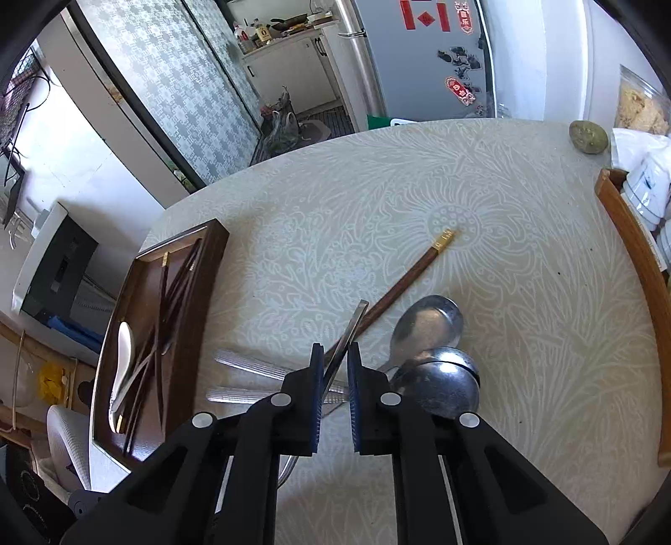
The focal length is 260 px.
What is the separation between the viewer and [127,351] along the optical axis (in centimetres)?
20.8

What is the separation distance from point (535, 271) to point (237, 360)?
24.2cm

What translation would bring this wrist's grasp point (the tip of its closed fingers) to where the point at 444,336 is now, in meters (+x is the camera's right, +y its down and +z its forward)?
(0.060, -0.007, 0.004)

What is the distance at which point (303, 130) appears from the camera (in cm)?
163.0

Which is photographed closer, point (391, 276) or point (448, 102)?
point (391, 276)

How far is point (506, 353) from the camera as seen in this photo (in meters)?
0.13

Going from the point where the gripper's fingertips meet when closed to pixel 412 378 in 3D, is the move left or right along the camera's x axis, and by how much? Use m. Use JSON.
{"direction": "right", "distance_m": 0.039}

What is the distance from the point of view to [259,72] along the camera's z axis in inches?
54.14

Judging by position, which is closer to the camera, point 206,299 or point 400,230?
point 400,230

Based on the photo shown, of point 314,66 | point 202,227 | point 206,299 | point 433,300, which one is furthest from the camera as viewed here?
point 314,66

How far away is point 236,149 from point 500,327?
4.680 ft

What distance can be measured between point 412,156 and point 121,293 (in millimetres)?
413

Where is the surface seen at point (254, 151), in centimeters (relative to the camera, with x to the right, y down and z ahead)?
(-49.8, -81.3, 139.3)

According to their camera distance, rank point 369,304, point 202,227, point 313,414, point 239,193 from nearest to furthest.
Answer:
point 313,414, point 369,304, point 202,227, point 239,193

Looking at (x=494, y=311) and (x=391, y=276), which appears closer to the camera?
(x=494, y=311)

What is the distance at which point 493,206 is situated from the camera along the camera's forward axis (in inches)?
7.38

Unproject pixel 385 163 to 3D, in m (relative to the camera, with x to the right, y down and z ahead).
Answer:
(0.055, -0.131, 0.257)

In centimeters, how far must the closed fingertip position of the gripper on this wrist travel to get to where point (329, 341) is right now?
4.7

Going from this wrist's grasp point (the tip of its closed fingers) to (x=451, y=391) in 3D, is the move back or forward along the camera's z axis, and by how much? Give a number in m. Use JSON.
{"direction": "back", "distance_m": 0.019}

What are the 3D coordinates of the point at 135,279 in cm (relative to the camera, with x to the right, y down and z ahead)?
(-28.9, -0.5, 29.2)

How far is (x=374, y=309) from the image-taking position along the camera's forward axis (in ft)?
0.57

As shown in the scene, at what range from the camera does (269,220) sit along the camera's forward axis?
0.876 ft

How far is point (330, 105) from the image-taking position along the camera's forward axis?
5.607ft

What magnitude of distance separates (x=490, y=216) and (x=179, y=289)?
0.31m

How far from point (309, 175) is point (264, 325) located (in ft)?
0.61

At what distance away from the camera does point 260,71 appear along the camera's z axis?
136.7 cm

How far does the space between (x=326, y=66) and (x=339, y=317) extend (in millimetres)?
2035
